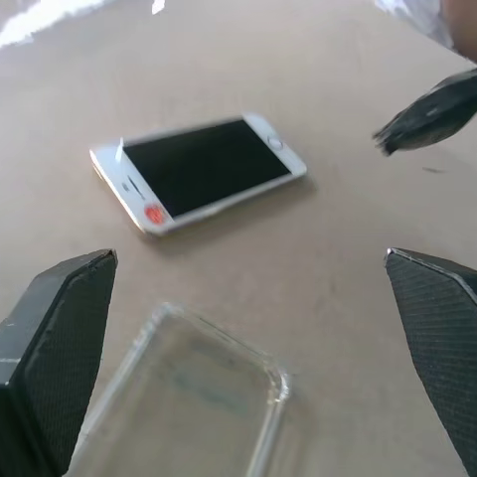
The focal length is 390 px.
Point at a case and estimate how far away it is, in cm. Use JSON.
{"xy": [185, 397], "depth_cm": 15.0}
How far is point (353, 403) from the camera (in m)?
0.17
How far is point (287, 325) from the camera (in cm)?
18.2
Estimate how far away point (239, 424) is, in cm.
15.0
